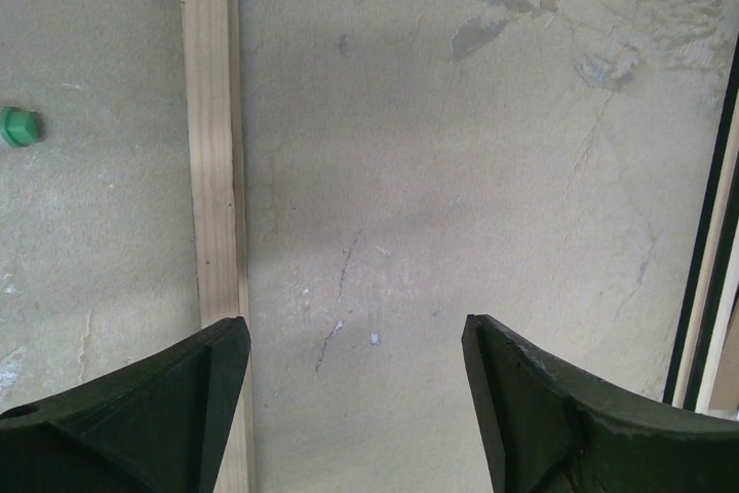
Operator: Which side of the fingers is the green cap on, and how far over? Answer in centimetres. Reply in plain English.
Robot: The horizontal offset in the image from the tool tip to the green cap is 11.0 cm to the left.
Operator: Report the depth value at the green cap. Answer in centimetres. Reply in plain English.
Robot: The green cap sits 14.2 cm from the camera.
